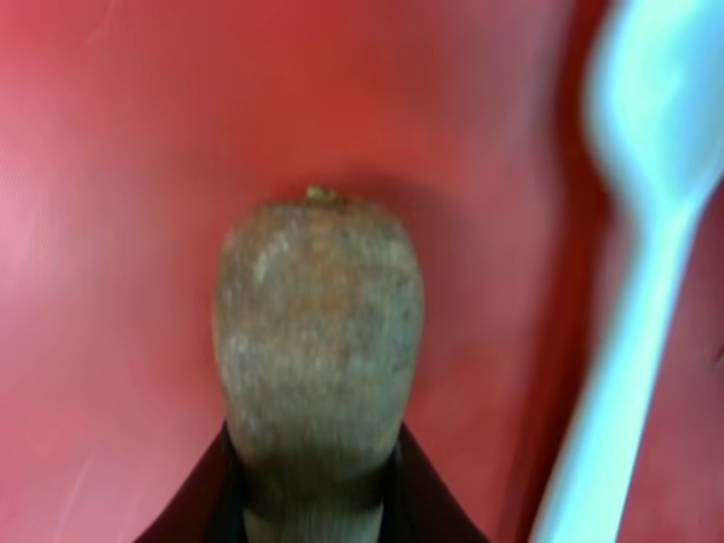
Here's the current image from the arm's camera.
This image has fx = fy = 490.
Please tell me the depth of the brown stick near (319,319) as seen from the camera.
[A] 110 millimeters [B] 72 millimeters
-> [B] 72 millimeters
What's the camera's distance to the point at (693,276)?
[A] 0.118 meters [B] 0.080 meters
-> [A] 0.118 meters
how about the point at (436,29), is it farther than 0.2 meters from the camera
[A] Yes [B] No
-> [B] No
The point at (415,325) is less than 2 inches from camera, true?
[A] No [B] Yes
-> [A] No
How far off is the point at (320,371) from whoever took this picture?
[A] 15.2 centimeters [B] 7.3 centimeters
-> [B] 7.3 centimeters
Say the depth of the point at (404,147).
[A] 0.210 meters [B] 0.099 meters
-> [B] 0.099 meters
